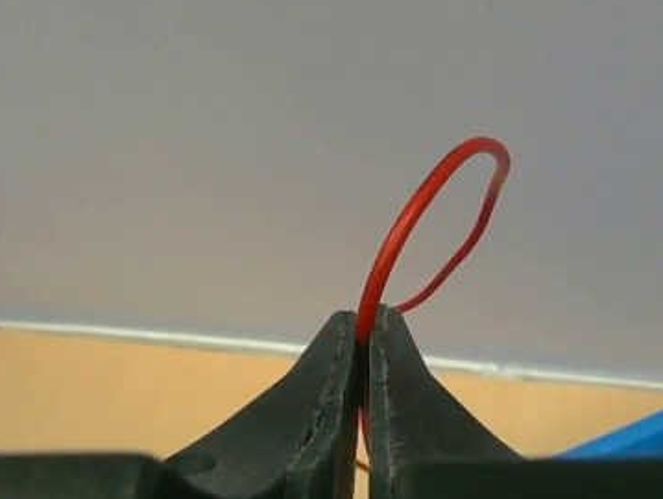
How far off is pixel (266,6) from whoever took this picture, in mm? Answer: 368 mm
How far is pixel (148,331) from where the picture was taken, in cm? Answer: 66.9 cm
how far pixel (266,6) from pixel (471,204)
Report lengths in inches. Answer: 6.6 in
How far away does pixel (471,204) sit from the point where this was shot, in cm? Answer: 44.1 cm
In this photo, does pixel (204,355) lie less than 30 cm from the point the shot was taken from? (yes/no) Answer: no
